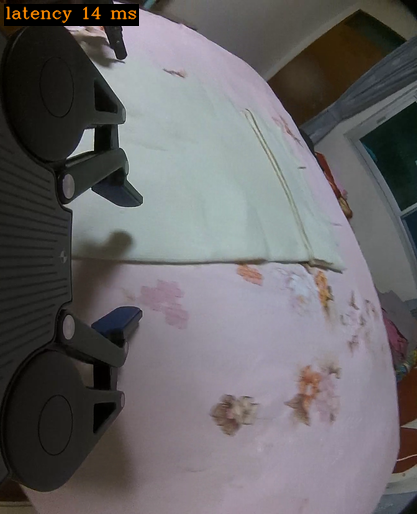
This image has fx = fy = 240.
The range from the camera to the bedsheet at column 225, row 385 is 0.20 meters.
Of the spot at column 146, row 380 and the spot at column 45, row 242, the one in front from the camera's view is the spot at column 45, row 242.
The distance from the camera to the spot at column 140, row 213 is 0.22 meters.
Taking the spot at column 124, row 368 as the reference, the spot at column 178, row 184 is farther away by 0.10 meters.
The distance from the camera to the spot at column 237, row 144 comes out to 0.39 meters.
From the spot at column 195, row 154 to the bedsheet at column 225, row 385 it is 0.28 meters.
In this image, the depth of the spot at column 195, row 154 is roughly 0.30 meters.
